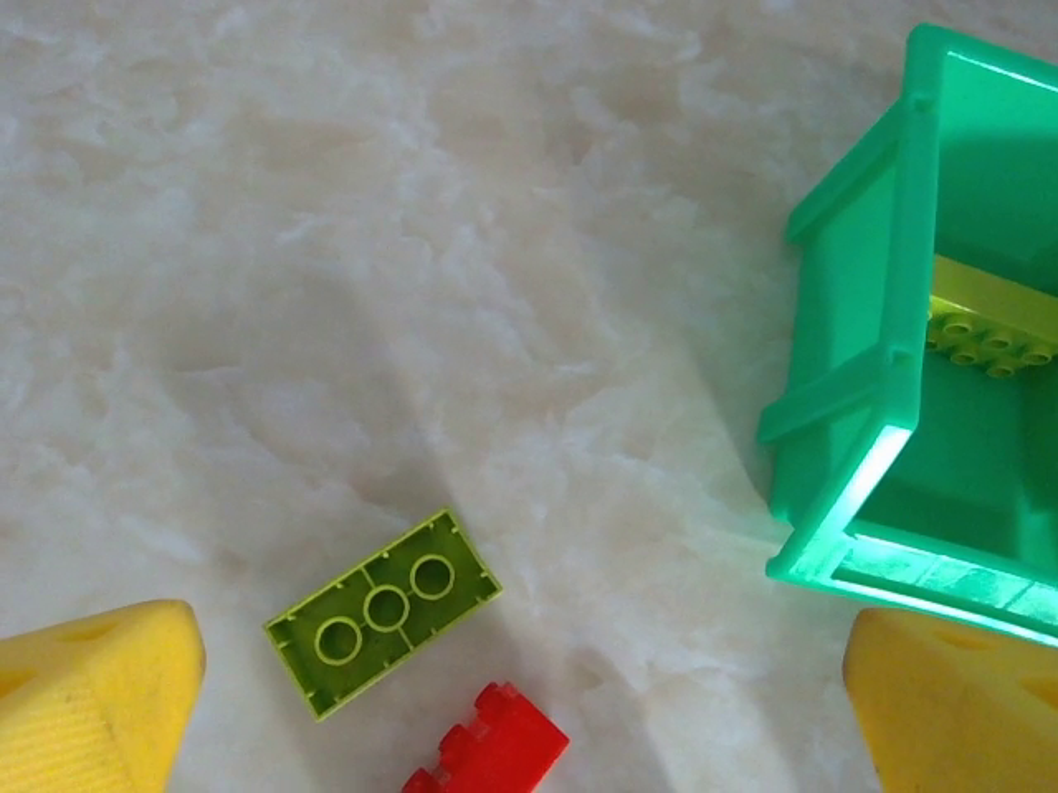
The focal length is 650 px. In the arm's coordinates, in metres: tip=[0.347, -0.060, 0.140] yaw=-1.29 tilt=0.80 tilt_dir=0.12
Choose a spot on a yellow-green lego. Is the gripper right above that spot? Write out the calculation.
Yellow-green lego: at (994, 322)
Spot straight below the gripper: (455, 631)
Offset right in the image: about 0.189 m
Offset up in the image: about 0.108 m
Image right, in the arm's axes = (cos(yaw), sin(yaw)) = (cos(-1.29), sin(-1.29)) = (0.277, -0.961)
Image up, in the arm's axes = (-sin(yaw), cos(yaw)) = (0.961, 0.277)
Move = offset right * image right + offset up * image up = 0.189 * (0.277, -0.961) + 0.108 * (0.961, 0.277) = (0.156, -0.152) m
New position = tip + move = (0.347, -0.060) + (0.156, -0.152) = (0.503, -0.212) m
Length of the move = sqrt(0.156^2 + (-0.152)^2) = 0.218 m
Lined up (within 0.02 m)? 0.218 >= 0.02, so no
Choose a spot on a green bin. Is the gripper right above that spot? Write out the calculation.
Green bin: at (916, 486)
Spot straight below the gripper: (455, 631)
Offset right in the image: about 0.172 m
Offset up in the image: about 0.052 m
Image right, in the arm's axes = (cos(yaw), sin(yaw)) = (cos(-1.29), sin(-1.29)) = (0.277, -0.961)
Image up, in the arm's axes = (-sin(yaw), cos(yaw)) = (0.961, 0.277)
Move = offset right * image right + offset up * image up = 0.172 * (0.277, -0.961) + 0.052 * (0.961, 0.277) = (0.098, -0.151) m
New position = tip + move = (0.347, -0.060) + (0.098, -0.151) = (0.445, -0.211) m
Length of the move = sqrt(0.098^2 + (-0.151)^2) = 0.180 m
Lined up (within 0.02 m)? 0.180 >= 0.02, so no
